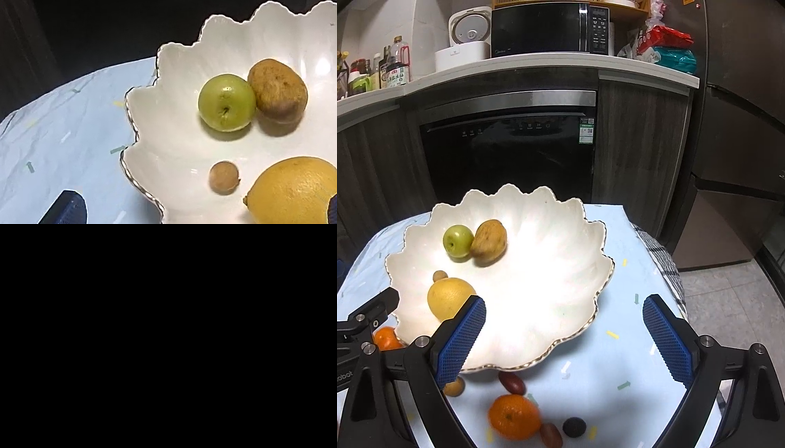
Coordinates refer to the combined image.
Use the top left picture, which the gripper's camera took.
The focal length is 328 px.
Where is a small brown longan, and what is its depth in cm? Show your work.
Pixel: (224, 178)
Edges: (224, 161), (224, 195)
Span in pixels = 195 - 161 = 34 px
Real span ≈ 2.6 cm
Distance = focal length * real span / span in pixels = 328 * 2.6 / 34 = 25.1 cm
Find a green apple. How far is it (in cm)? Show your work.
Pixel: (226, 102)
Edges: (226, 74), (226, 133)
Span in pixels = 133 - 74 = 59 px
Real span ≈ 4.8 cm
Distance = focal length * real span / span in pixels = 328 * 4.8 / 59 = 26.7 cm
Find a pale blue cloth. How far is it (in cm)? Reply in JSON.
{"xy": [39, 148], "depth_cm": 29.8}
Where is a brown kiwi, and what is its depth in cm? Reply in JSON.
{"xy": [277, 92], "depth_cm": 26.9}
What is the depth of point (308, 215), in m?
0.17
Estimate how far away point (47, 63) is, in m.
0.69
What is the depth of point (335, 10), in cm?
31.3
